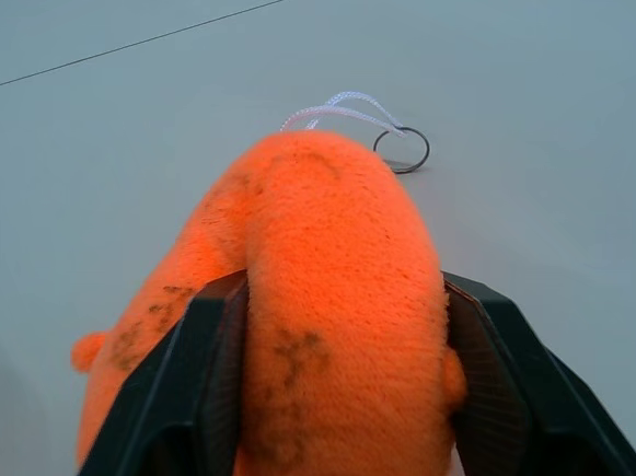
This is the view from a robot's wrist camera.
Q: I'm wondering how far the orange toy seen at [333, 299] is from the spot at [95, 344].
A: 0.079m or so.
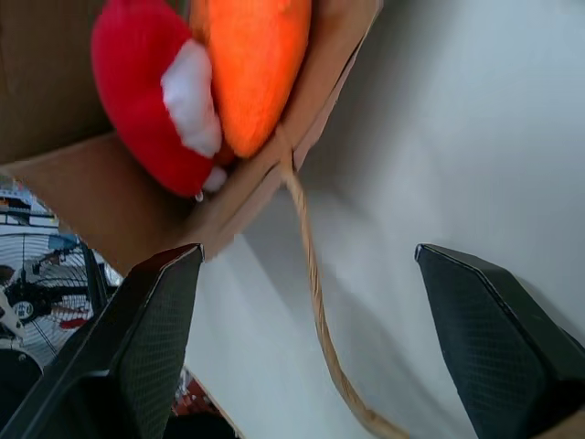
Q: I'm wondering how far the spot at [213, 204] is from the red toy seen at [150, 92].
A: 0.052m or so.
